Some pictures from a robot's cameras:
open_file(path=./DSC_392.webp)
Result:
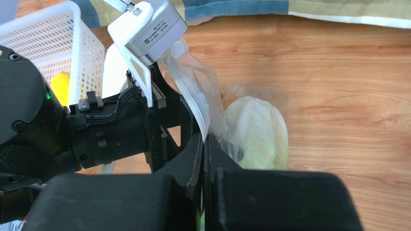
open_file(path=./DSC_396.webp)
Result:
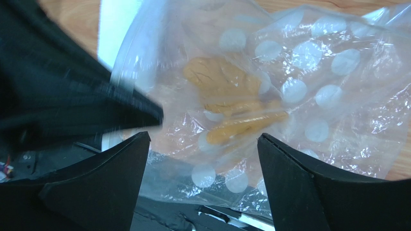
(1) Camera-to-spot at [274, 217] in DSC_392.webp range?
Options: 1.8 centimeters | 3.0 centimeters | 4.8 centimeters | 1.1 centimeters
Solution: 3.0 centimeters
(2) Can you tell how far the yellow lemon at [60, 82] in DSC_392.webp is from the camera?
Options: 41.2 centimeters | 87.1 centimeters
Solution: 41.2 centimeters
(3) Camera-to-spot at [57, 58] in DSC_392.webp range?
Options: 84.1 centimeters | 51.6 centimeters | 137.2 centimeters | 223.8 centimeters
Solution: 51.6 centimeters
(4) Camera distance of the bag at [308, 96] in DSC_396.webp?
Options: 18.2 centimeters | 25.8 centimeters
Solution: 25.8 centimeters
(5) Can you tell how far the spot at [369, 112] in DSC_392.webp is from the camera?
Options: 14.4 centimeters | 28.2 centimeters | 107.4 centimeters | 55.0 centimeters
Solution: 28.2 centimeters
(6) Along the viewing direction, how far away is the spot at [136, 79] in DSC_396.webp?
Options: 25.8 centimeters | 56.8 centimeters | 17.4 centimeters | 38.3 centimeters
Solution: 25.8 centimeters
